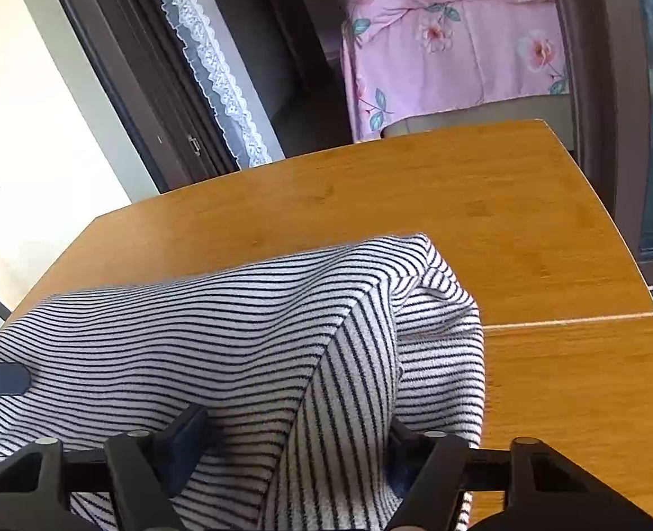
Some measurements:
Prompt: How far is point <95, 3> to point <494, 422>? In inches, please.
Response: Around 30.6 inches, point to point.

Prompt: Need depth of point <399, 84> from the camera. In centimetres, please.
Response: I'd say 112.6 centimetres.

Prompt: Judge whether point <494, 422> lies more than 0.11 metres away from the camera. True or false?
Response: True.

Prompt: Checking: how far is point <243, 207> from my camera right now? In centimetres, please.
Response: 38.4 centimetres or so.

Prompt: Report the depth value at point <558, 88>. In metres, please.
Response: I'd say 1.040 metres.

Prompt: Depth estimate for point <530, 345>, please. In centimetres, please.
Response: 17.0 centimetres.

